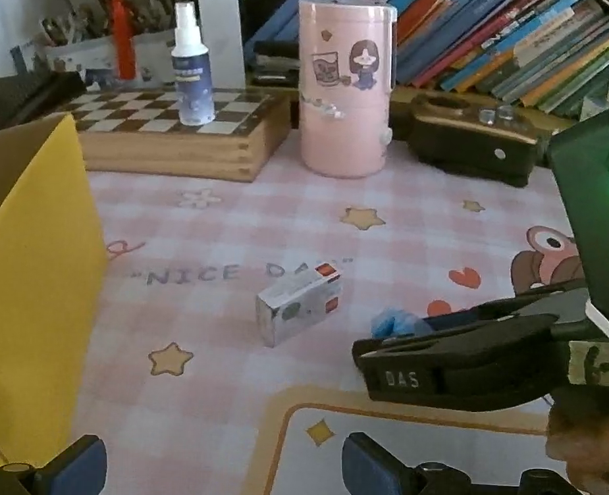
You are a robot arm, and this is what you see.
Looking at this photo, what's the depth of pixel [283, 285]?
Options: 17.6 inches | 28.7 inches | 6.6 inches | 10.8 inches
10.8 inches
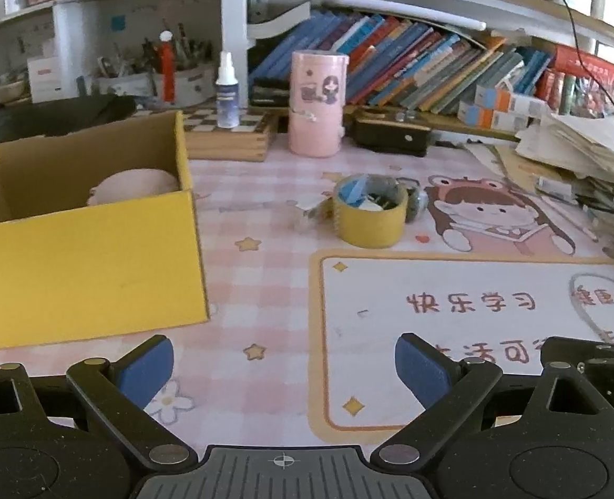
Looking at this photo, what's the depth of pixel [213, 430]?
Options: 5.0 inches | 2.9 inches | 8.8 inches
8.8 inches
